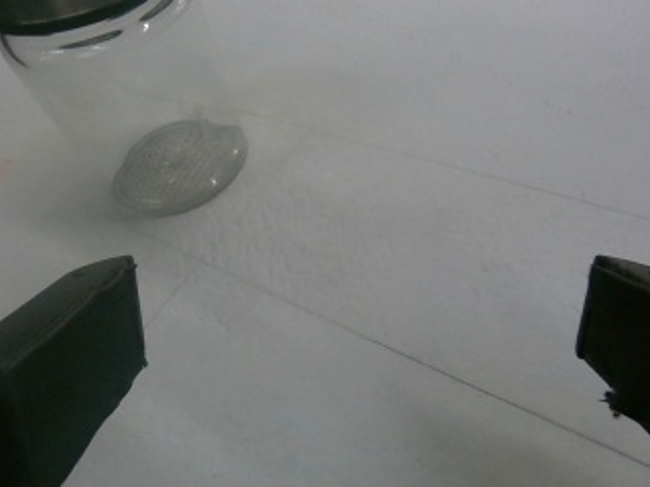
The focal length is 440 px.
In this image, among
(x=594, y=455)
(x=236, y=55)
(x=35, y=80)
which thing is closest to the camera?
(x=594, y=455)

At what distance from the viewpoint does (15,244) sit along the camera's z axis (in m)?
0.21

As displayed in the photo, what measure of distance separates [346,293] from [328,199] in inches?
1.95

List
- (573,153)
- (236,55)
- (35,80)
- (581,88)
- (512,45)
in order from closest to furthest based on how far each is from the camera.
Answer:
(35,80)
(573,153)
(581,88)
(512,45)
(236,55)

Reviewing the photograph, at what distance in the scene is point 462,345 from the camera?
154 mm

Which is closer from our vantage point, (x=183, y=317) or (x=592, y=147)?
(x=183, y=317)

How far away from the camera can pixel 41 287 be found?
7.64 inches

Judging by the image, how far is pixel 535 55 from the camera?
0.24 m

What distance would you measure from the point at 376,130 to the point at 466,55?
0.259 feet

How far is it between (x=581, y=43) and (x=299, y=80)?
158 mm

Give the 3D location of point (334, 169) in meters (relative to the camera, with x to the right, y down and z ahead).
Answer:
(0.004, -0.036, 0.213)

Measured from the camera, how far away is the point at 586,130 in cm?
20.4

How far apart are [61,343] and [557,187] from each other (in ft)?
0.62

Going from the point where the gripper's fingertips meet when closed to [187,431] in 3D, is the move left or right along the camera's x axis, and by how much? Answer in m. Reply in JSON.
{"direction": "left", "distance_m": 0.053}

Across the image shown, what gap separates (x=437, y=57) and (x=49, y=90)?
0.653 ft

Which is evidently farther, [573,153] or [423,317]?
[573,153]

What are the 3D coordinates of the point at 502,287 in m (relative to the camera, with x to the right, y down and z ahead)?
(0.066, 0.016, 0.164)

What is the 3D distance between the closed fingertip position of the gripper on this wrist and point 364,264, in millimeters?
67

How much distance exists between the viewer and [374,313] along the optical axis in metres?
0.17

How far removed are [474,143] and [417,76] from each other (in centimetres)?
6.3

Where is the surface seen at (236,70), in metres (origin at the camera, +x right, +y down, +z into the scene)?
(-0.056, -0.111, 0.280)

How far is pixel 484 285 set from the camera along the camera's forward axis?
0.544 feet

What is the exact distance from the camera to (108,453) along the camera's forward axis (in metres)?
0.15

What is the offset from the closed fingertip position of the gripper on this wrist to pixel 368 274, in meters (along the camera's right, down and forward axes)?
(0.010, 0.006, 0.063)

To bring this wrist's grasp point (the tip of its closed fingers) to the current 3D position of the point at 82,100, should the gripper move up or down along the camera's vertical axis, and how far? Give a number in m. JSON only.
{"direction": "up", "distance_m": 0.060}

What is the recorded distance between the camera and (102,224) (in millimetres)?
212
